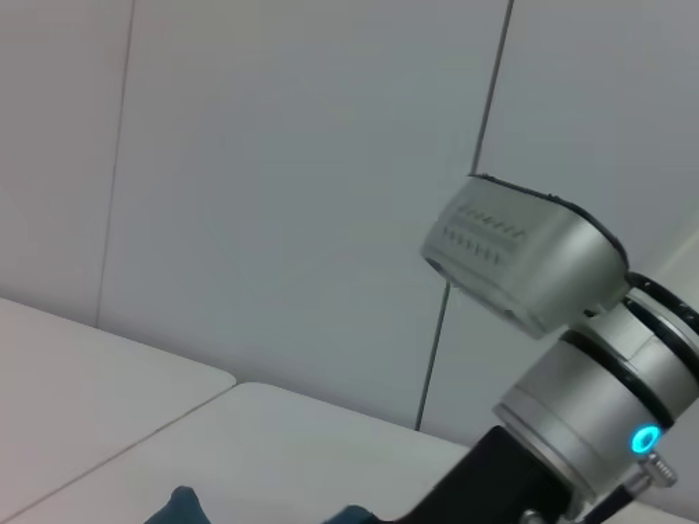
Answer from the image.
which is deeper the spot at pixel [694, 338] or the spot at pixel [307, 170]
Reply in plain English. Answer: That would be the spot at pixel [307, 170].
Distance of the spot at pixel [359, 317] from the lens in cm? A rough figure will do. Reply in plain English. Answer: Its depth is about 87 cm.
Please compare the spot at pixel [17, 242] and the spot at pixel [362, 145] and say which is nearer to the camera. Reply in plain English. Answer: The spot at pixel [362, 145] is closer.
